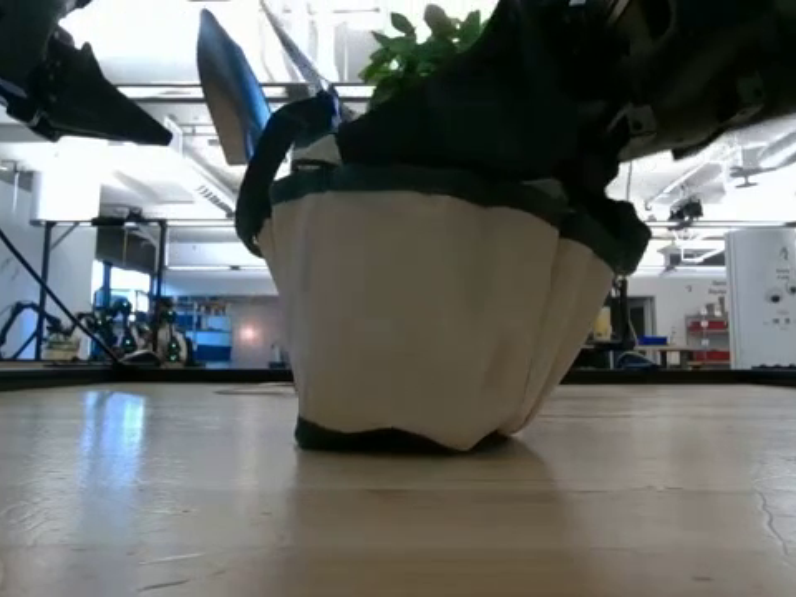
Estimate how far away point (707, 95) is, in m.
0.19
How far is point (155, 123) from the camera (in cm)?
40.2
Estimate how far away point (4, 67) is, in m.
0.29
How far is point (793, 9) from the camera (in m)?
0.19
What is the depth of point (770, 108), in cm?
20.2
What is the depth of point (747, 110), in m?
0.19
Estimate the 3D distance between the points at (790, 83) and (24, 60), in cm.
36.6
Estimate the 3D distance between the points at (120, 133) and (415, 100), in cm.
30.4
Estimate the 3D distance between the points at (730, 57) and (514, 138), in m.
0.08
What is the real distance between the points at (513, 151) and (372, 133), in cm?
4.9
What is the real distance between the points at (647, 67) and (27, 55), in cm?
32.5
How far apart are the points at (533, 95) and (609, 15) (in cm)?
3.2
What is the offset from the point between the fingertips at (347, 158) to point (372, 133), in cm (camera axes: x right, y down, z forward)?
1.1, -0.5, -1.5
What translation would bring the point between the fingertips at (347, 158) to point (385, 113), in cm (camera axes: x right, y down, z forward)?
1.5, -1.1, -1.6
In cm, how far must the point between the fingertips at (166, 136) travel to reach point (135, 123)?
2.5
